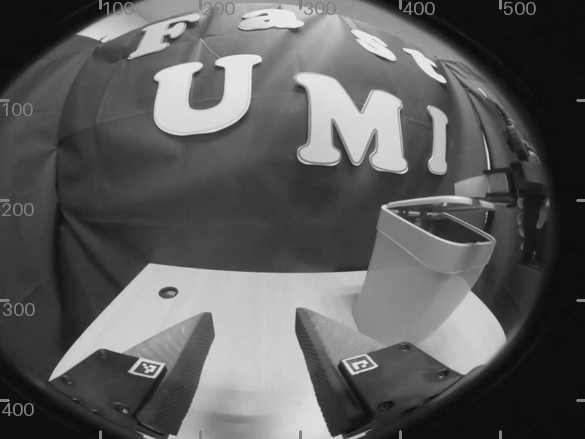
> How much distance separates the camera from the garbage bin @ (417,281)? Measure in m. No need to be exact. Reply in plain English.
The depth of the garbage bin @ (417,281) is 0.25m.
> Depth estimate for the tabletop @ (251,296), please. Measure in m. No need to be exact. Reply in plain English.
Relative to the camera, the tabletop @ (251,296) sits at a depth of 0.49m.
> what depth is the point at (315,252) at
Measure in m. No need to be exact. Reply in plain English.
The camera's distance to the point at (315,252) comes out to 0.61m.
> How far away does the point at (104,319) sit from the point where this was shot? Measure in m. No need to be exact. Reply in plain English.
The camera's distance to the point at (104,319) comes out to 0.26m.
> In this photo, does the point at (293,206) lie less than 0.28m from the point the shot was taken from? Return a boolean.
False
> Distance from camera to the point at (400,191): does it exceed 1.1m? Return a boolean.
False
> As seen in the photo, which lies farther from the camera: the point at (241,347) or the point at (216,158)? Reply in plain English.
Ranking the point at (241,347) and the point at (216,158) by depth, the farther comes out as the point at (216,158).
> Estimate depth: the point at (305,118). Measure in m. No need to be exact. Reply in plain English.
In camera coordinates, the point at (305,118) has a depth of 0.50m.
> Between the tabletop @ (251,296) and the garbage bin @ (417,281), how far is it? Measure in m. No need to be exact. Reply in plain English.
The estimated distance from the tabletop @ (251,296) to the garbage bin @ (417,281) is 0.41m.
